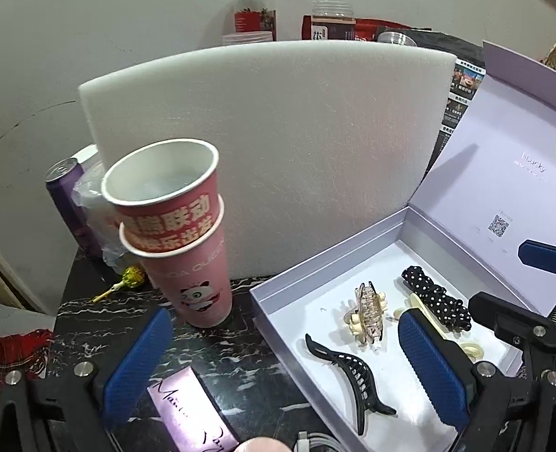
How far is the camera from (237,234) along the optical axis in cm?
28.5

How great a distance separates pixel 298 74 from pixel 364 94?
0.203 ft

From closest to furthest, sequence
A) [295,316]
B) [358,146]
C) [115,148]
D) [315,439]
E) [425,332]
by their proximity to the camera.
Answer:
[425,332]
[315,439]
[115,148]
[358,146]
[295,316]

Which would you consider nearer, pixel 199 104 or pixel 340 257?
pixel 199 104

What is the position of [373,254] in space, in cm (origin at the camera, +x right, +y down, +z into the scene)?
(12.0, 3.6, 34.3)

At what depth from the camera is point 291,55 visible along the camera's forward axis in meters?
0.187

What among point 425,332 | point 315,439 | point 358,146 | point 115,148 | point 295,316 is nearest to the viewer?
point 425,332

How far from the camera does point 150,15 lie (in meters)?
0.306

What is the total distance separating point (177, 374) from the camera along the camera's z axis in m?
0.229

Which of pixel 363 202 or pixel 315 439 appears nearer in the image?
pixel 315 439

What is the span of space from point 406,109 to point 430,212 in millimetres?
133

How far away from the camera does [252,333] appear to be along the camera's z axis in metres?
0.280

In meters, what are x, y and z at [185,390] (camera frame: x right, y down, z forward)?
(-0.084, 0.149, 0.217)

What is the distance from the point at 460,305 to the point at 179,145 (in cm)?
31.5

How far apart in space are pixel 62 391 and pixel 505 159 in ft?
1.300

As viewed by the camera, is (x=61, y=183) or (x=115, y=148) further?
(x=61, y=183)

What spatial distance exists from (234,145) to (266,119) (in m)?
0.034

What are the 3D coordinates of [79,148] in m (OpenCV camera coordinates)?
(-0.361, -0.140, 0.411)

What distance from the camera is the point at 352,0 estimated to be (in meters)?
0.338

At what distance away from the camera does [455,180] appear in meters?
0.288

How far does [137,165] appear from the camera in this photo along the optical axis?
0.684 ft

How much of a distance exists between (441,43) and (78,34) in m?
0.550

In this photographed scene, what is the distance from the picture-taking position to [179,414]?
0.657 ft
